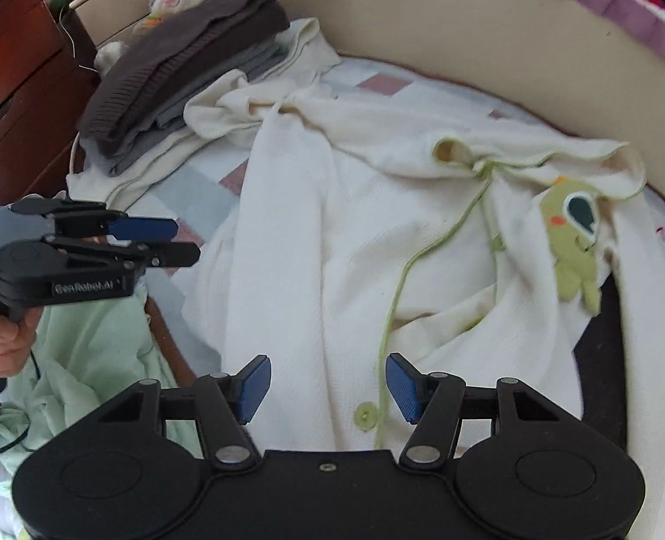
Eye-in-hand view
The distance between the lens and the green button @ x=366, y=416 is 0.201 metres.
The camera sees the point at x=215, y=191 at a depth of 0.364 metres.
For the point at x=350, y=368 versus the point at x=273, y=180, the deeper object is the point at x=273, y=180.
The distance separating the green button @ x=366, y=416 and the point at x=77, y=360 is roughly 0.293 metres.
Comparing the point at x=263, y=191 with the point at x=339, y=46, the object at greater depth is the point at x=339, y=46.
The camera sees the point at x=567, y=280 at a depth of 0.210 metres.
